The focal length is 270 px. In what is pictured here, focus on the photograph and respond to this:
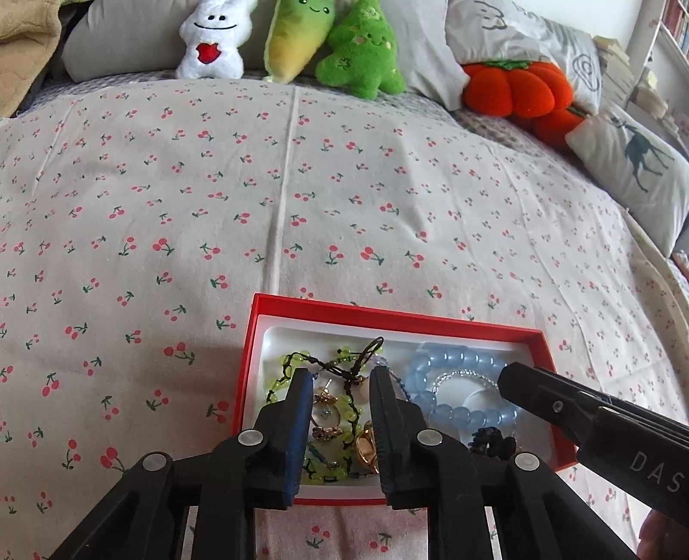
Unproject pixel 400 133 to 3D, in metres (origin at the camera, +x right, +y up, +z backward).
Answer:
(0.066, 0.185, -0.338)

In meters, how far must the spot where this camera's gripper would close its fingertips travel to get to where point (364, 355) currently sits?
0.028

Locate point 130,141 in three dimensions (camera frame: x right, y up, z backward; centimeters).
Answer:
(-22.8, 15.8, -25.1)

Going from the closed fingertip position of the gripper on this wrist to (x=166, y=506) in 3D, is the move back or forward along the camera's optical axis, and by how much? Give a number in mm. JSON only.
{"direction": "back", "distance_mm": 79}

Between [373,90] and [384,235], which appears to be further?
[373,90]

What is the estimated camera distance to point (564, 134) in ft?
1.885

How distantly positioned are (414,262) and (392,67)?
423mm

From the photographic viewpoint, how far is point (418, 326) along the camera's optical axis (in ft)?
0.540

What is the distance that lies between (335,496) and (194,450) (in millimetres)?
80

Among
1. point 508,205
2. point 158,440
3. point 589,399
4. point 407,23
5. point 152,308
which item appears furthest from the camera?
point 407,23

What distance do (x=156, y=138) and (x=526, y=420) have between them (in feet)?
1.308

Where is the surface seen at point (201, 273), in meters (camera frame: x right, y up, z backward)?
(-0.098, 0.011, -0.200)

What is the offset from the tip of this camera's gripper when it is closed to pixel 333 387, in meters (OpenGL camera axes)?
(-0.005, -0.011, -0.015)

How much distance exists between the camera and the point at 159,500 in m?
0.050

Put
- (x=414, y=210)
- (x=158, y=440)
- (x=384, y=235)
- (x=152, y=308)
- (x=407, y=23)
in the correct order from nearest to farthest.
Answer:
(x=158, y=440) < (x=152, y=308) < (x=384, y=235) < (x=414, y=210) < (x=407, y=23)

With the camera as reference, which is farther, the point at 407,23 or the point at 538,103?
the point at 538,103

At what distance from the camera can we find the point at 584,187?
413mm

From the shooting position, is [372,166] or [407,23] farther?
[407,23]

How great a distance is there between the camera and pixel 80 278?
17.0cm

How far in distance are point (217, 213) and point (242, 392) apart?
16.9 centimetres

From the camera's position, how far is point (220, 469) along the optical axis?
0.204ft

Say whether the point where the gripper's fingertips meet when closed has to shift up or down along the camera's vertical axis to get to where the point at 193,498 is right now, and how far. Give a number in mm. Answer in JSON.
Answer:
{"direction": "down", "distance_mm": 18}

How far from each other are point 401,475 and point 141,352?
160mm

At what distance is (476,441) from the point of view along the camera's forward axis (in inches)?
5.31

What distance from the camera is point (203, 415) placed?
0.148m

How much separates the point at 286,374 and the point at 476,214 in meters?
0.288

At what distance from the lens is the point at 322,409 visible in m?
0.137
